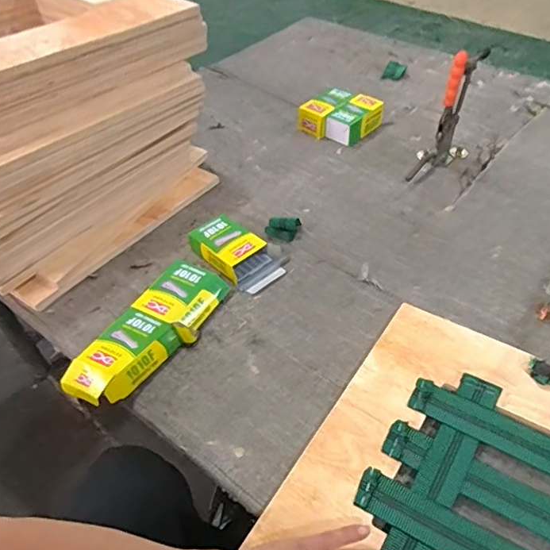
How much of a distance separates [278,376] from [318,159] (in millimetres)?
524

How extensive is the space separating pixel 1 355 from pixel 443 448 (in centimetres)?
120.3

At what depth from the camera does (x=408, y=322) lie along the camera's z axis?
694 millimetres

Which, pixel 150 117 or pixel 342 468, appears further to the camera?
pixel 150 117

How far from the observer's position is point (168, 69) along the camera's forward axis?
0.800 metres

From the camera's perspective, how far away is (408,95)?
1.189 meters

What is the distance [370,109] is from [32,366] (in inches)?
40.31

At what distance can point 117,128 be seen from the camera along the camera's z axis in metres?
0.742

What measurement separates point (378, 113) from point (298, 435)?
728 millimetres

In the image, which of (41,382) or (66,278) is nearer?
(66,278)

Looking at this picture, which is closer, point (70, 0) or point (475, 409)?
point (475, 409)

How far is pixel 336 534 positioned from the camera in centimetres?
47.7

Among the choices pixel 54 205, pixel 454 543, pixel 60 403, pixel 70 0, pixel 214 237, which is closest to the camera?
pixel 454 543

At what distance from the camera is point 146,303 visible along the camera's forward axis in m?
0.718

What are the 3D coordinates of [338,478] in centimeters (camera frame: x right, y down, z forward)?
(7.0, 22.5, 54.5)

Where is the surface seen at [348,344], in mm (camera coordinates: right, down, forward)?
(103, 97, 691)

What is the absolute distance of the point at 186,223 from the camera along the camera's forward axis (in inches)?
35.06

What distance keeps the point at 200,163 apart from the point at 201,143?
0.101 metres

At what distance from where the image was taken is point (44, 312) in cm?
75.7

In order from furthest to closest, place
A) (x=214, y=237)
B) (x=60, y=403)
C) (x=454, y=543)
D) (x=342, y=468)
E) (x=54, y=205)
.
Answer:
1. (x=60, y=403)
2. (x=214, y=237)
3. (x=54, y=205)
4. (x=342, y=468)
5. (x=454, y=543)

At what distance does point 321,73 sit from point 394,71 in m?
0.185

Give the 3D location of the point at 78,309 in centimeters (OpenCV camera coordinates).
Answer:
(-29.1, 5.3, 75.3)

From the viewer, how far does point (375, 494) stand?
1.743 feet
